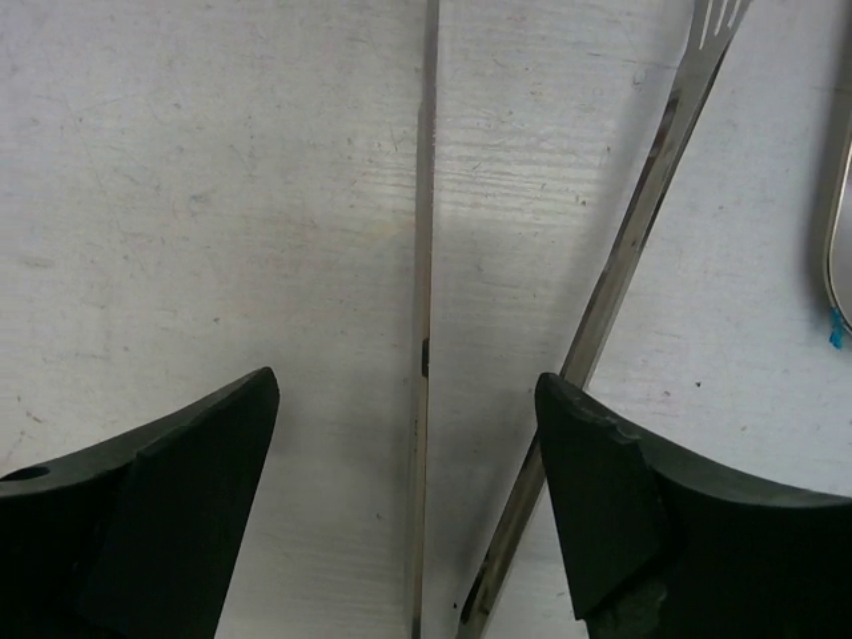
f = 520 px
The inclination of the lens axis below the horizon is 81°.
